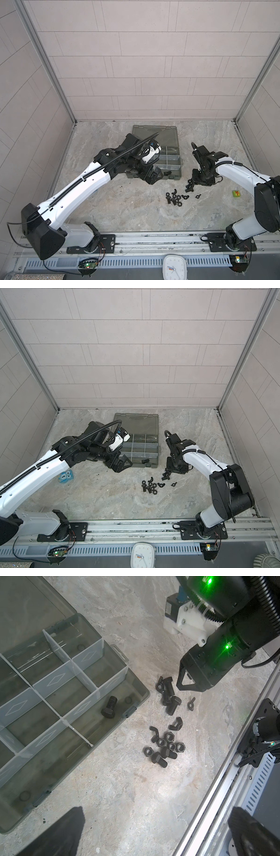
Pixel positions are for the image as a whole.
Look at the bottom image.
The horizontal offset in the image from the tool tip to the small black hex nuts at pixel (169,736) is 2.6 centimeters right.
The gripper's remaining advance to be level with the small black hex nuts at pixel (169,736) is 24.3 centimeters.
